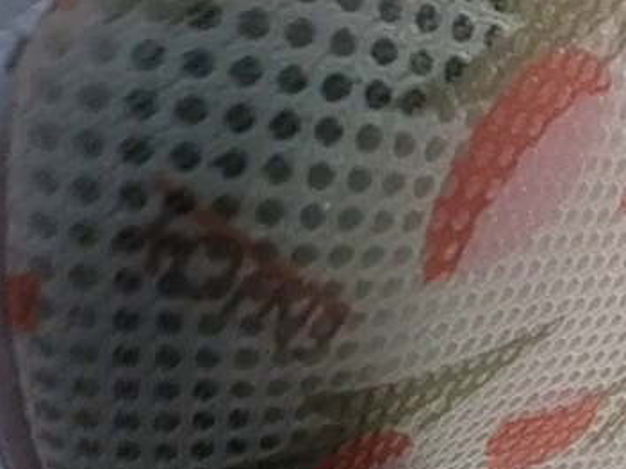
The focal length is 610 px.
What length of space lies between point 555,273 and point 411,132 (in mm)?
35

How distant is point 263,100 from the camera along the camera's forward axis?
0.061 metres

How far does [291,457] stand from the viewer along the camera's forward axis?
0.075 meters

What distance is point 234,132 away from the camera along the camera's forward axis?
0.061 m

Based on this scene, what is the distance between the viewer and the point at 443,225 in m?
0.075

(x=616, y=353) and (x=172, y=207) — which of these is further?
(x=616, y=353)

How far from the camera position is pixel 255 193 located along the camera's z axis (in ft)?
0.209

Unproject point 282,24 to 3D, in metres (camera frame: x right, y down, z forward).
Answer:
(-0.003, -0.021, 0.060)

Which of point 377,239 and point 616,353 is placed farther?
point 616,353

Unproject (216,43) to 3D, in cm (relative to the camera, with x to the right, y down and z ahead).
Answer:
(-1.0, -1.9, 5.8)

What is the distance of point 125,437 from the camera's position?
65 mm

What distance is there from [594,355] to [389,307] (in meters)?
0.047

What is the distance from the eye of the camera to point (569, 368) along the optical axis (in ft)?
0.313

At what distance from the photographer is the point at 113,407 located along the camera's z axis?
6.4 centimetres

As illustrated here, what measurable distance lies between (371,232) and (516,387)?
4.1 cm

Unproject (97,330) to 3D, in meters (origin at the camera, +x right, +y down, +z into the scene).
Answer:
(-0.023, 0.010, 0.061)

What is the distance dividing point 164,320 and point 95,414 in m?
0.014

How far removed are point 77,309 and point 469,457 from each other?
0.065 m

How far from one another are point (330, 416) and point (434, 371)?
16 millimetres

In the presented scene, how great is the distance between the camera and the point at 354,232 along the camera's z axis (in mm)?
70
